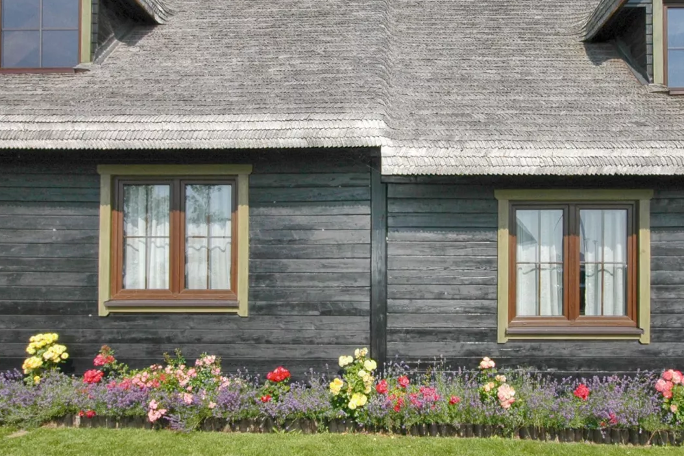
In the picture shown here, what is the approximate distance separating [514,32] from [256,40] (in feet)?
12.8

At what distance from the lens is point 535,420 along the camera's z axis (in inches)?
244

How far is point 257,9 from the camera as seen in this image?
360 inches

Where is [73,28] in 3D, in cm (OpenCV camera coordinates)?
(-367, -275, 828)

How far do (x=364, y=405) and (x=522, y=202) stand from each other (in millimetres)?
3084

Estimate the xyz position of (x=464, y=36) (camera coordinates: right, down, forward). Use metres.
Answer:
(1.89, -2.93, 8.83)

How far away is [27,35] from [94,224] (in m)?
3.03

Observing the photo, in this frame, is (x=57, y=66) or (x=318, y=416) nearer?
(x=318, y=416)

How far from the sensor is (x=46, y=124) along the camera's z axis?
708 centimetres

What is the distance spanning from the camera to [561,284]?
719 centimetres

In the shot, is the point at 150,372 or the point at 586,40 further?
the point at 586,40

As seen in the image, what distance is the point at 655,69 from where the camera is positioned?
300 inches

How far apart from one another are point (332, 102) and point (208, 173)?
1.77 meters

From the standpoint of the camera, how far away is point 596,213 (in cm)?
714

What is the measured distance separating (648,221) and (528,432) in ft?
9.67

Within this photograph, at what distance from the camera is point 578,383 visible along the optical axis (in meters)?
6.99

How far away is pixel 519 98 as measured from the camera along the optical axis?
746 centimetres

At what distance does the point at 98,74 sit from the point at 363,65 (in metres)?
3.50

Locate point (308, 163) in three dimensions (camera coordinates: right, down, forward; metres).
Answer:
(-0.40, -0.80, 7.28)

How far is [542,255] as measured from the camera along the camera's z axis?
7189 mm
